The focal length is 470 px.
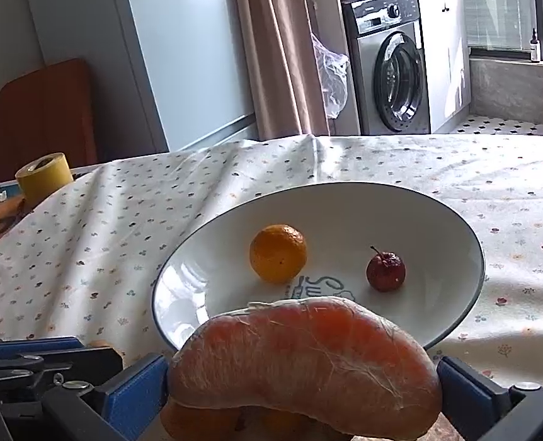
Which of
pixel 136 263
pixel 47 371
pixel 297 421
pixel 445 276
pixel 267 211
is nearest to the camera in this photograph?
pixel 47 371

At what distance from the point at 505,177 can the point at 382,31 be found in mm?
1503

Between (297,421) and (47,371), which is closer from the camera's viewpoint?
(47,371)

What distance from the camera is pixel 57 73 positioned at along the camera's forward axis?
115.5cm

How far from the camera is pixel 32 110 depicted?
1.160 meters

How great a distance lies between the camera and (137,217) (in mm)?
480

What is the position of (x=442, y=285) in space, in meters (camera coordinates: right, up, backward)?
(0.101, -0.038, -0.265)

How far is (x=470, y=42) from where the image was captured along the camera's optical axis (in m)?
2.531

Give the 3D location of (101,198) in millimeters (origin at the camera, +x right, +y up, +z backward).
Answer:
(-198, 28, -523)

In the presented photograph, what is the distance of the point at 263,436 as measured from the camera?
21.8 cm

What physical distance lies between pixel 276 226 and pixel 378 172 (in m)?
0.190

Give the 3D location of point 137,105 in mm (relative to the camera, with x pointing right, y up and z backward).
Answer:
(-328, 282, -1093)

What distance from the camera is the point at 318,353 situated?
129mm

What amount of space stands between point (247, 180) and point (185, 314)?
0.778 ft

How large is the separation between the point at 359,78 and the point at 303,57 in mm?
405

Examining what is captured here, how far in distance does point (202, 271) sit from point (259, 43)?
1.064m

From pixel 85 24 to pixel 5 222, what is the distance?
0.724 m

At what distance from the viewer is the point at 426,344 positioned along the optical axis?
0.202 meters

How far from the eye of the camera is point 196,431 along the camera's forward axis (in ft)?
0.677

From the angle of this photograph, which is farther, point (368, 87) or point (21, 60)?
point (368, 87)

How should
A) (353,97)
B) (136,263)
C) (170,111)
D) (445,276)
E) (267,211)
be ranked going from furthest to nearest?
(353,97) > (170,111) > (136,263) > (267,211) > (445,276)

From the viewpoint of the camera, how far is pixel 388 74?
1793 mm

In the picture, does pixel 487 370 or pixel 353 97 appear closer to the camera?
pixel 487 370
